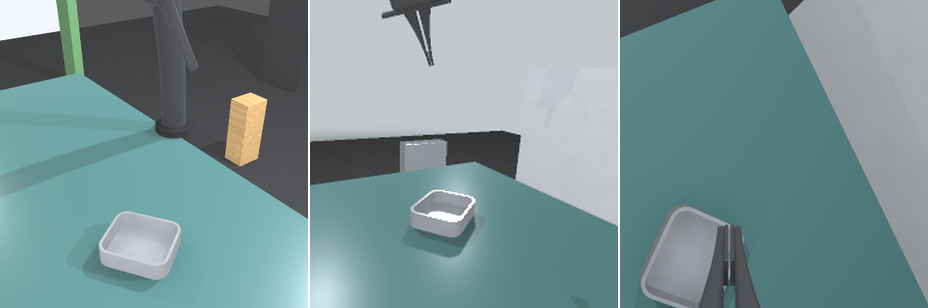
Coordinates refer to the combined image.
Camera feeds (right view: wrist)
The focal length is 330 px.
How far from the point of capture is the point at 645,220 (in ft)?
1.26

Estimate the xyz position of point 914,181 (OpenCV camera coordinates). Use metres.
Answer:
(0.315, 0.063, 0.785)

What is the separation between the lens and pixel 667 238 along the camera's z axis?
39.1cm

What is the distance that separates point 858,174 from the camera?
0.52 meters

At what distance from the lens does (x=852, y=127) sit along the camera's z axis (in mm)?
865

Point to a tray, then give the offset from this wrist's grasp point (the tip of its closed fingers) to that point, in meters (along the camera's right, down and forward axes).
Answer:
(681, 257), offset (-0.094, 0.093, 0.255)

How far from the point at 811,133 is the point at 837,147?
4.8cm

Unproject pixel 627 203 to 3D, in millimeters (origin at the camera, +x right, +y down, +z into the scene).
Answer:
(-174, 60, 376)

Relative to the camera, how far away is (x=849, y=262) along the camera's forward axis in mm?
504

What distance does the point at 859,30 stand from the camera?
694 millimetres

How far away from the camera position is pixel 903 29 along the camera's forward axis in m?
0.61

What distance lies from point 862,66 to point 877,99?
0.251 feet

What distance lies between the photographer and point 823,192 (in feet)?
1.61

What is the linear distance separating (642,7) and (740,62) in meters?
0.94
